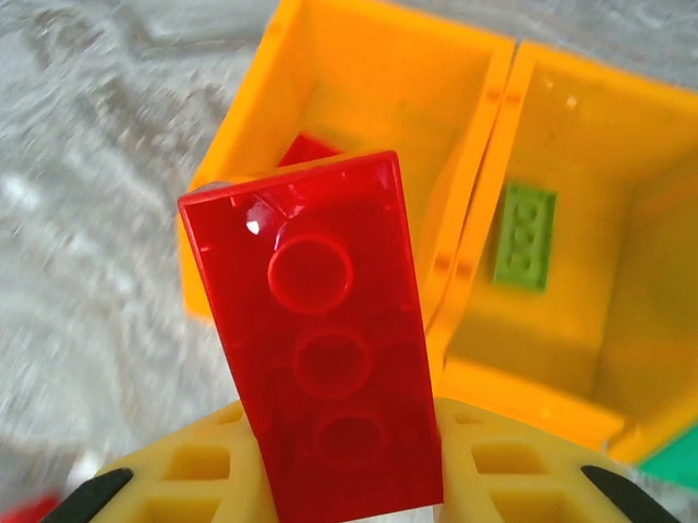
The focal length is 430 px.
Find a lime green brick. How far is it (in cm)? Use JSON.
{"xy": [524, 234], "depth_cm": 25.7}
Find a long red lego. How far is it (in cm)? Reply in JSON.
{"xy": [328, 349], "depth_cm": 6.5}
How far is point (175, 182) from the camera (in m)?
0.274
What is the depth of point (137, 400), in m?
0.243
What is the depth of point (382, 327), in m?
0.064
